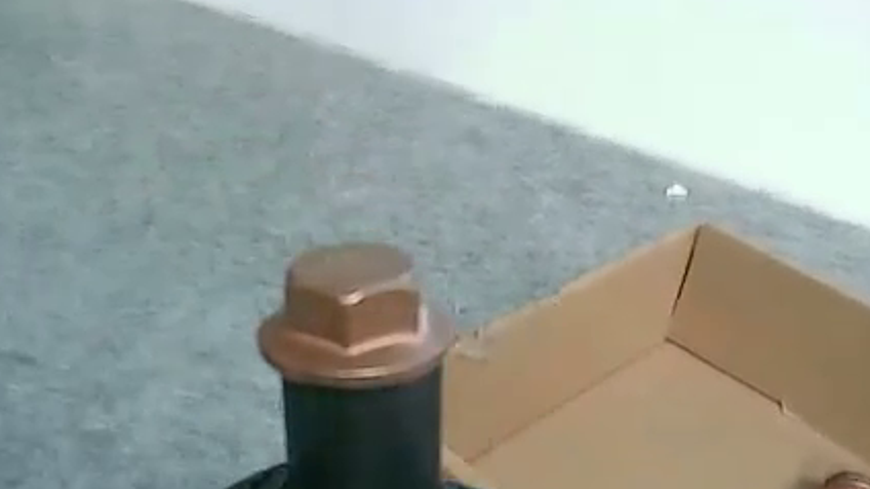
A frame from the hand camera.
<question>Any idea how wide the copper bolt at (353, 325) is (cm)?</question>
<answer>2 cm</answer>
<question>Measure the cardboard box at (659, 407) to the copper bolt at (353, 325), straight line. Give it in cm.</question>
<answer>24 cm</answer>
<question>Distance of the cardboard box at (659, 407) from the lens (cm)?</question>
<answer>31 cm</answer>
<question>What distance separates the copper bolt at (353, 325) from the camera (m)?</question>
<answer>0.09 m</answer>
